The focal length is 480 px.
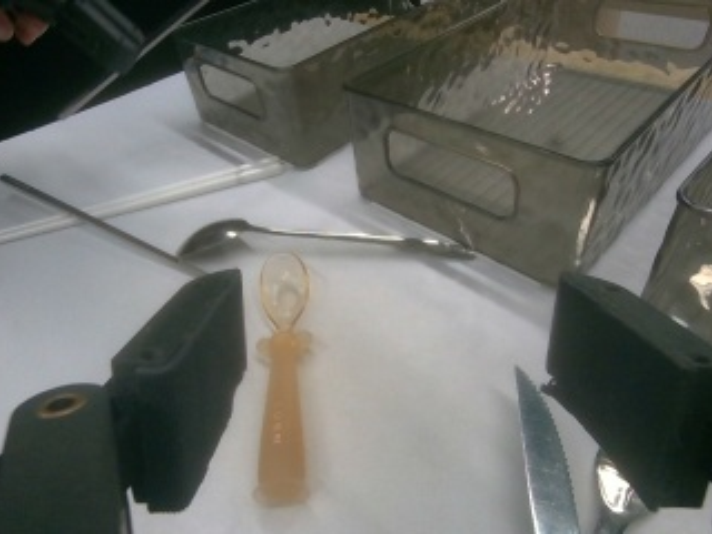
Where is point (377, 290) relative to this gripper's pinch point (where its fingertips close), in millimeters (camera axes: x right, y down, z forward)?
(3, 4, 150)

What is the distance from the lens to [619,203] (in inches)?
9.37

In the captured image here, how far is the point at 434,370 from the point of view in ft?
0.730

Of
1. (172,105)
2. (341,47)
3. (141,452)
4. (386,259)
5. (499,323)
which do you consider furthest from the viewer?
(172,105)

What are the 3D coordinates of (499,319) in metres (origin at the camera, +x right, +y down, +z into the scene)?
(0.071, 0.026, 0.240)

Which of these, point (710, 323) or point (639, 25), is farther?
point (639, 25)

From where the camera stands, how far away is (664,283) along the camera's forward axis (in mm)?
194

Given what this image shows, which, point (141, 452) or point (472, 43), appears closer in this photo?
point (141, 452)

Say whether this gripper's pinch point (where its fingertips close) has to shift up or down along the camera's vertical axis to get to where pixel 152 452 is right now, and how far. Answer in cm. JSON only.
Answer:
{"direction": "down", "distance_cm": 1.8}

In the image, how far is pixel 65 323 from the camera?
0.269 metres

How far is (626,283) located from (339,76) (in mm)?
226

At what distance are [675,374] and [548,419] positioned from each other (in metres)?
0.124

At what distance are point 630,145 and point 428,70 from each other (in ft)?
0.518

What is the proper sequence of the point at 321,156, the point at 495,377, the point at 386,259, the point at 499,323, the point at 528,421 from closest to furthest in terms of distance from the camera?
the point at 528,421, the point at 495,377, the point at 499,323, the point at 386,259, the point at 321,156

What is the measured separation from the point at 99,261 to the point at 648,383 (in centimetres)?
31.4

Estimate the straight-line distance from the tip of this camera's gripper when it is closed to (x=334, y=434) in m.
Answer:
0.112

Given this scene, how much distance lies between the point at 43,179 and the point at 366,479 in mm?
366

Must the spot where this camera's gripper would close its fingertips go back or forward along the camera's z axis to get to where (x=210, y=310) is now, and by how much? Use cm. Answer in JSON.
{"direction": "back", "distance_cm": 3.0}

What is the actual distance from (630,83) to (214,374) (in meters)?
0.442

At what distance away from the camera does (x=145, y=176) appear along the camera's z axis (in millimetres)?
378

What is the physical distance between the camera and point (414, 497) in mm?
182

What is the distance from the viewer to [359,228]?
0.303 metres

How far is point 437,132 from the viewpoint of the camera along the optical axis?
24.1 cm

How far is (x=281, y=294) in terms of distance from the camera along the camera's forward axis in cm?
26.7

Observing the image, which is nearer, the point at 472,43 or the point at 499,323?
the point at 499,323

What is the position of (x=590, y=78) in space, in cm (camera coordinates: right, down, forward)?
(20.1, -16.1, 41.3)

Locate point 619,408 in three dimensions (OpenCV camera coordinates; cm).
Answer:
(4.4, 2.4, 8.1)
